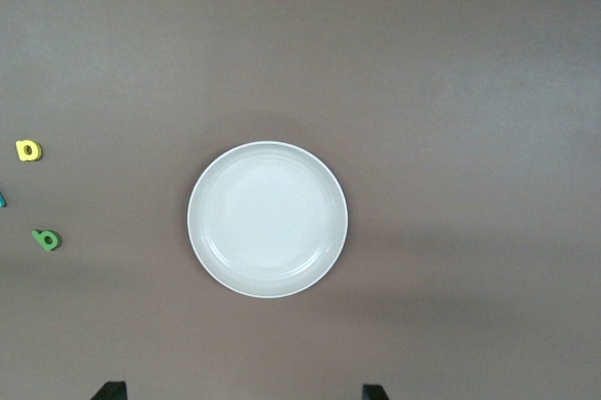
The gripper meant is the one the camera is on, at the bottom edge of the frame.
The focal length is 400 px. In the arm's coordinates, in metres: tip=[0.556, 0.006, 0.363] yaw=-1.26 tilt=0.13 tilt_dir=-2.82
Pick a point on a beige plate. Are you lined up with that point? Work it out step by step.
Beige plate: pixel (269, 218)
Where the gripper would land: (262, 225)
Offset right in the picture ≈ 0.009 m
Offset up in the picture ≈ 0.009 m
Picture right, in the arm's axes = (cos(yaw), sin(yaw)) = (cos(-1.26), sin(-1.26)) = (0.306, -0.952)
Picture up, in the arm's axes = (-sin(yaw), cos(yaw)) = (0.952, 0.306)
Move = offset right × picture right + offset up × picture up = 0.009 × (0.306, -0.952) + 0.009 × (0.952, 0.306) = (0.011, -0.006) m
Target = tip + move = (0.556, 0.006) + (0.011, -0.006) = (0.567, 0.000) m
Length of the move = √(0.011² + (-0.006)²) = 0.013 m
Lined up (within 0.02 m)? 0.013 < 0.02, so yes
